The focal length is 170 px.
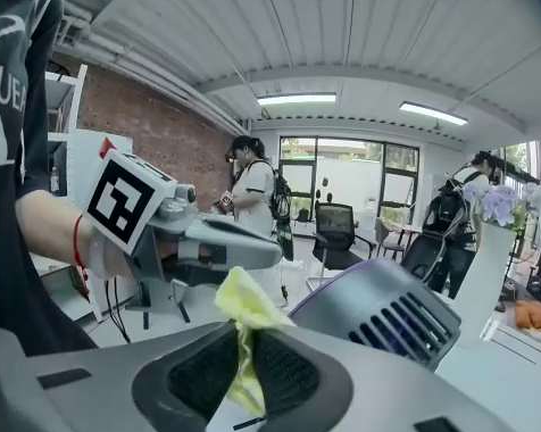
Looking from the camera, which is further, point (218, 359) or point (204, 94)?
point (204, 94)

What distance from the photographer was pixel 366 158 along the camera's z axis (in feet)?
12.69

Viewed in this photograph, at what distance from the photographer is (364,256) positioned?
302.0 centimetres

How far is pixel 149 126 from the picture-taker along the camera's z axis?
193.8 cm

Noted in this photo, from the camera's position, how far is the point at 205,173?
3.25 metres

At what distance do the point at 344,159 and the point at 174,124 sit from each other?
3.68 metres

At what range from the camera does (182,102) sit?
2354 millimetres

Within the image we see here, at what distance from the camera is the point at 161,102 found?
6.751 ft

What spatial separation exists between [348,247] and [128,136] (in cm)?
300.7

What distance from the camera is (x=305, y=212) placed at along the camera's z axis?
434.9cm

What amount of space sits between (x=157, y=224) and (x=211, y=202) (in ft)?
11.86

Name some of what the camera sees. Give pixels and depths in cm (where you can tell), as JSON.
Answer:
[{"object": "cloth", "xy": [243, 337], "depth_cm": 8.9}, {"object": "fan", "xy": [380, 307]}]

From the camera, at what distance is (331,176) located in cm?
415.6

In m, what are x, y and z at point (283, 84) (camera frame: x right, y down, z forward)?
(0.271, -2.211, 2.583)

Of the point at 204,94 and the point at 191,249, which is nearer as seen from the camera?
the point at 191,249

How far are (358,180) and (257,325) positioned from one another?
14.863 feet

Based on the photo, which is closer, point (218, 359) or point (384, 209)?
point (218, 359)

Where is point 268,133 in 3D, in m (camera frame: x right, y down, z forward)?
(-0.009, -2.066, 4.153)
